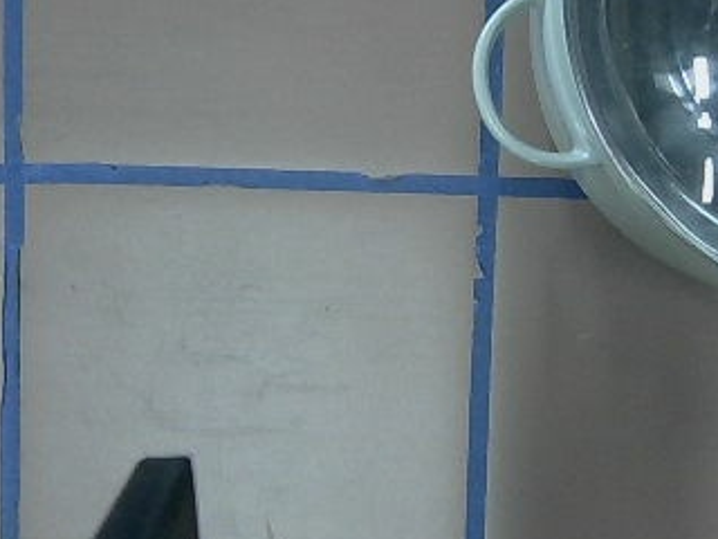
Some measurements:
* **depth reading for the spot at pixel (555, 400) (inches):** 20
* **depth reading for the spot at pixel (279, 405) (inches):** 21
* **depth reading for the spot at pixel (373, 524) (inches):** 21
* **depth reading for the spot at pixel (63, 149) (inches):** 21
